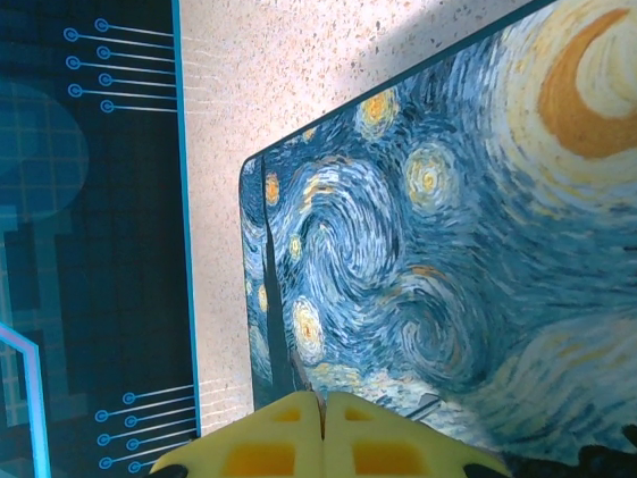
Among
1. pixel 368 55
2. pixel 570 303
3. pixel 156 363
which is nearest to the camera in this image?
pixel 570 303

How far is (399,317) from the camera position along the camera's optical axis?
10.4cm

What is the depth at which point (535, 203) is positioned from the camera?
7.1 centimetres

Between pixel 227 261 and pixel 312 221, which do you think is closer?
pixel 312 221

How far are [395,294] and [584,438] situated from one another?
4.8 centimetres

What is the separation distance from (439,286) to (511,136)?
0.107 ft

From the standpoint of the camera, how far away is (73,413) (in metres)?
0.624

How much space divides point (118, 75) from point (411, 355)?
26.28 inches

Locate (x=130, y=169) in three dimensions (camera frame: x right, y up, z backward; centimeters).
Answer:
(-27.6, 10.1, -64.9)

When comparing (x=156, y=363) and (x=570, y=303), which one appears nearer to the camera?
(x=570, y=303)

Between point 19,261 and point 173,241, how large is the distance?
0.202 m

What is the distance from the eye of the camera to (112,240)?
2.108 feet

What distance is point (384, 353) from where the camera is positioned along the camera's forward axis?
0.110 metres

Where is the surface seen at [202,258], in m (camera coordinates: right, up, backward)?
(-0.148, -0.025, -0.567)

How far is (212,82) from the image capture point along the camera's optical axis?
482 mm

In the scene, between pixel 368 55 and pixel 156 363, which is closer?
pixel 368 55

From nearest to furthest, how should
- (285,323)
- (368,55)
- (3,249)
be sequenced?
(285,323) → (368,55) → (3,249)

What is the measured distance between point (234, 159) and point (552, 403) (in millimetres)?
395

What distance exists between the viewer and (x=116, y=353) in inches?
25.58

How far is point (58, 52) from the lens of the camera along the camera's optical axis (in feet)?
1.960

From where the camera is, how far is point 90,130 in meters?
0.621

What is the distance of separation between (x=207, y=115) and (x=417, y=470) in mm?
494

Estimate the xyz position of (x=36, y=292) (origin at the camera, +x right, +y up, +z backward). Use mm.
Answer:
(-384, -73, -598)
